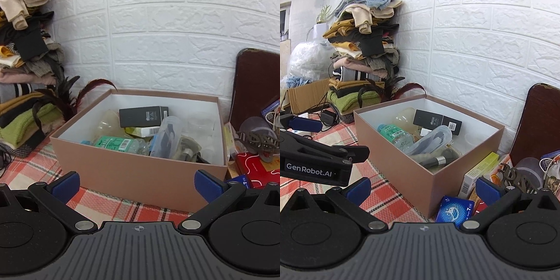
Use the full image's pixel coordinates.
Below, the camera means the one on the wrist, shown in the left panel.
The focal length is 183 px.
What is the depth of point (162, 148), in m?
0.323
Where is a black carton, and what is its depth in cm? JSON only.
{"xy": [142, 116], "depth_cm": 40.9}
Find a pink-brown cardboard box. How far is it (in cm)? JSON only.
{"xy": [130, 170], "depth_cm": 27.5}
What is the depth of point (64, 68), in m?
0.531
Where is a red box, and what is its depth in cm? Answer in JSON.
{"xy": [269, 170], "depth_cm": 27.1}
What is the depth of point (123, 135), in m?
0.443
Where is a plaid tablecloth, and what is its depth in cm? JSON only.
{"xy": [33, 175], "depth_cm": 38.4}
